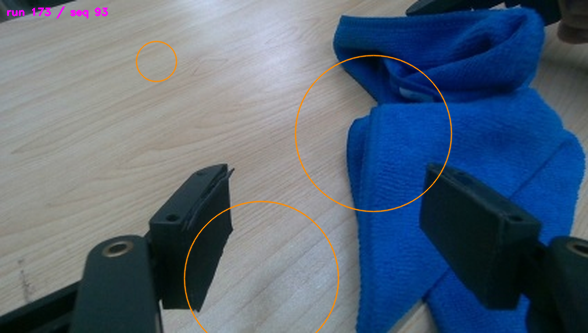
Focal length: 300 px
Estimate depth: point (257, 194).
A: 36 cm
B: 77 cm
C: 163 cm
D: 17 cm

D

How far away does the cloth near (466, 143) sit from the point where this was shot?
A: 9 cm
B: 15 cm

B

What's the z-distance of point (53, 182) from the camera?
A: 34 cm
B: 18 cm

B

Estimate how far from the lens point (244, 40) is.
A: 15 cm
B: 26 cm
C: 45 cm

B

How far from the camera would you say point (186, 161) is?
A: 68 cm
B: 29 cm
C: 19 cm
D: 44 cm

C

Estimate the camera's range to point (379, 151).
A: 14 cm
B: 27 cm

A

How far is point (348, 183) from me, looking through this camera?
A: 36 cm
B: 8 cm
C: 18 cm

C

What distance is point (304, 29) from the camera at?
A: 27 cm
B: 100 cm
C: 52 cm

A

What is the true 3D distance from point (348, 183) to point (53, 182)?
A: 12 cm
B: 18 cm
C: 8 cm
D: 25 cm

B

